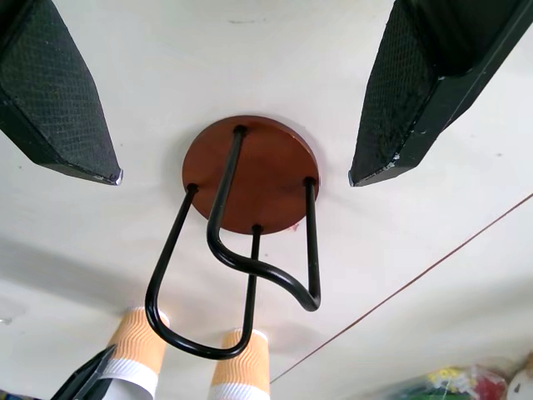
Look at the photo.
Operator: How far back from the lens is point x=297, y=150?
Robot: 0.217 m from the camera.
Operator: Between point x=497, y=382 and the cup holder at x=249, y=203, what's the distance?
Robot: ~0.348 m
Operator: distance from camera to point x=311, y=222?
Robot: Looks like 0.197 m.
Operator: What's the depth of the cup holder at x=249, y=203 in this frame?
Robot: 0.247 m or so.
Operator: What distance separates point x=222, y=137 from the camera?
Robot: Maybe 0.216 m.
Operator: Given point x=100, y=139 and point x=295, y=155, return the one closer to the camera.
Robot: Point x=100, y=139 is closer.
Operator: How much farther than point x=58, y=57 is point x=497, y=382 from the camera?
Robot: Point x=497, y=382 sits 0.285 m further back.
